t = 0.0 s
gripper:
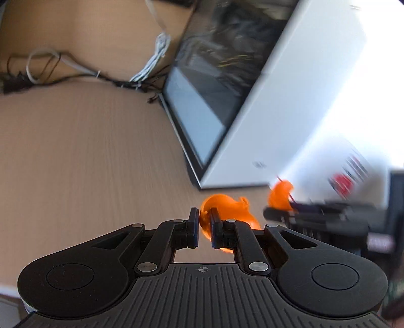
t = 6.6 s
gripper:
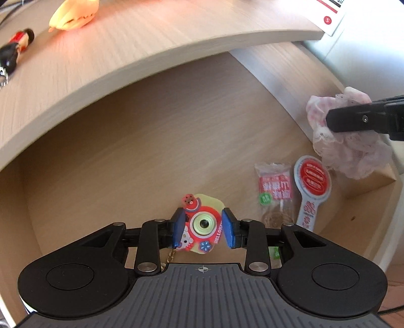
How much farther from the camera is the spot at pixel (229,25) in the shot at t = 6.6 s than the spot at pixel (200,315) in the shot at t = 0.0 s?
59 millimetres

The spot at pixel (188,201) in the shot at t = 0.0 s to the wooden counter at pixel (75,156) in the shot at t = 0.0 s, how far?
About 217 millimetres

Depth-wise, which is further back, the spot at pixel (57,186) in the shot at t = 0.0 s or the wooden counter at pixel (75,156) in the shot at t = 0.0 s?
The wooden counter at pixel (75,156) in the shot at t = 0.0 s

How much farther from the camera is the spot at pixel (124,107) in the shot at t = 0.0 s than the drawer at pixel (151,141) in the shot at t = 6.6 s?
255 millimetres

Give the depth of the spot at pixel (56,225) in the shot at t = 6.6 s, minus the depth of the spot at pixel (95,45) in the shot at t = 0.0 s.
-200 millimetres

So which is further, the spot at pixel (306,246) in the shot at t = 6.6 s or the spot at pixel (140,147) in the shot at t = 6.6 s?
The spot at pixel (140,147) in the shot at t = 6.6 s

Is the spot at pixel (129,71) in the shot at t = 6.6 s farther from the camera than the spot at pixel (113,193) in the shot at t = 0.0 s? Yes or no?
No

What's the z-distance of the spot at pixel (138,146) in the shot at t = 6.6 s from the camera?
About 181 millimetres

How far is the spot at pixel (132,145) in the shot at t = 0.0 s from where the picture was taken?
About 361 millimetres

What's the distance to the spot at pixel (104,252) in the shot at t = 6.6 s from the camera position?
About 63 millimetres

